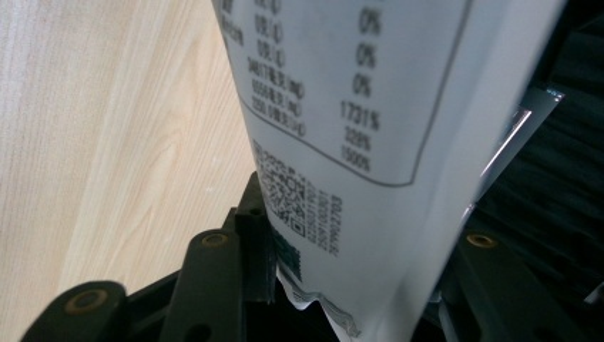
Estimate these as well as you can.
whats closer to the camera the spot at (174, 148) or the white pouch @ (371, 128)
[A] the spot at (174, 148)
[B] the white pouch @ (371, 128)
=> B
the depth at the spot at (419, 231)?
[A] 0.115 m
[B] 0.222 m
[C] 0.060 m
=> C
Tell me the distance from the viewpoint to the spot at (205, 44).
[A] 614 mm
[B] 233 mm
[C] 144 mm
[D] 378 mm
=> B
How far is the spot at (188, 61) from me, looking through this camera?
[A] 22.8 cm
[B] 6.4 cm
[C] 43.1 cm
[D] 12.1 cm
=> A
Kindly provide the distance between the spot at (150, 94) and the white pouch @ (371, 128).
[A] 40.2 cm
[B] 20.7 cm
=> B
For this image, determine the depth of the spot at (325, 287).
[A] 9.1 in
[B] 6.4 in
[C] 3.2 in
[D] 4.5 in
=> C
